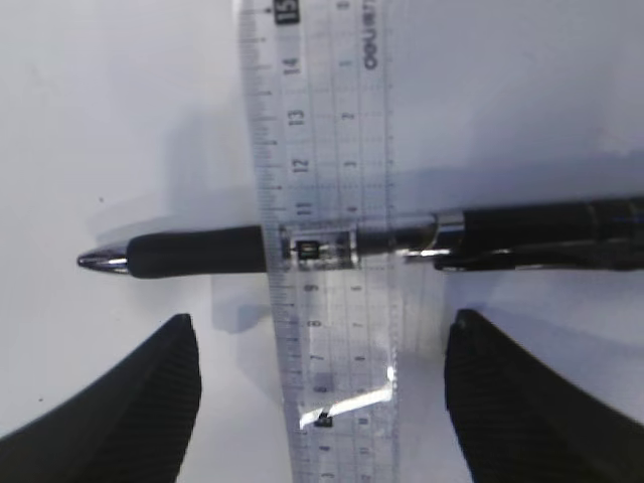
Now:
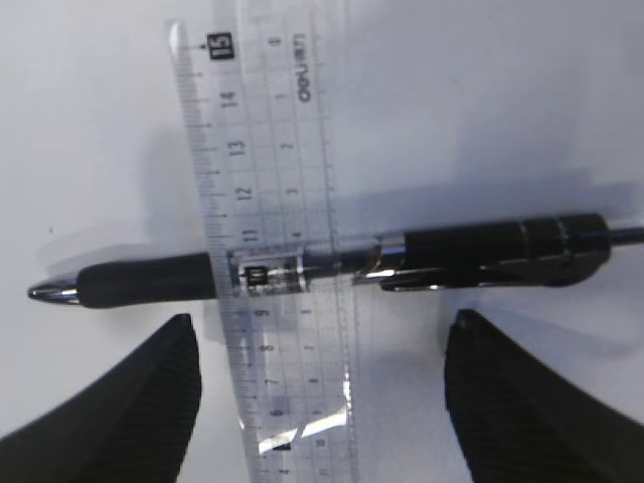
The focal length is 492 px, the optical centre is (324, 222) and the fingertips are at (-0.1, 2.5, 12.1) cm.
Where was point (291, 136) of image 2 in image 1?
[353, 105]
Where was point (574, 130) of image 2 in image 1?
out of view
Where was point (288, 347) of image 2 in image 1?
[336, 324]
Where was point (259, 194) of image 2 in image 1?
[315, 166]
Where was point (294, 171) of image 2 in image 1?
[354, 143]
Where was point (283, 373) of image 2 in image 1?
[329, 350]
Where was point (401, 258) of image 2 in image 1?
[460, 236]
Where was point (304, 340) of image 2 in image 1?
[353, 317]
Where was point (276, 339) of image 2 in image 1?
[324, 315]
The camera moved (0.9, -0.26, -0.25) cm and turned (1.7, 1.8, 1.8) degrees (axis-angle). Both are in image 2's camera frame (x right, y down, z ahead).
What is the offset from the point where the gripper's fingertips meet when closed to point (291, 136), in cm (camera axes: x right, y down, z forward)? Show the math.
Same point in image 1: (353, 105)
Lens distortion: small
Corrected for the turn = (353, 105) rotated by (-1.7, -1.8, -1.8) degrees = (334, 120)
Parallax in x = 334 - 291 = 43 px
Pixels from centre = 334 - 324 = 10 px
Depth = (focal length * move right - pixels from centre * move ahead) / parallax = (492 * 0.9 - 10 * (-0.25)) / 43 = (442.8 - (-2.5)) / 43 = 445.3 / 43 = 10.4 cm
Right of the camera = (x - centre x) * depth / focal length = (291 - 324) * 10.4 / 492 = -0.7 cm
Down from the camera = (y - centre y) * depth / focal length = (136 - 222) * 10.4 / 492 = -1.8 cm
From the fingertips = (right, down, depth) - fingertips = (-0.7, -1.8, 10.4) - (-0.1, 2.5, 12.1) = (-0.6, -4.3, -1.7) cm
Between the fingers? no
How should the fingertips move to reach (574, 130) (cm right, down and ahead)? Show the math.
Same point in image 1: out of view, so can't triangulate
Depth by eye ≈ 10.8 cm
Right of the camera = (x - centre x) * depth / focal length = (574 - 324) * 10.8 / 492 = 5.5 cm
Down from the camera = (y - centre y) * depth / focal length = (130 - 222) * 10.8 / 492 = -2.0 cm
From the fingertips = (right, down, depth) - fingertips = (5.5, -2.0, 10.8) - (-0.1, 2.5, 12.1) = (5.6, -4.5, -1.3) cm
Between the fingers? no
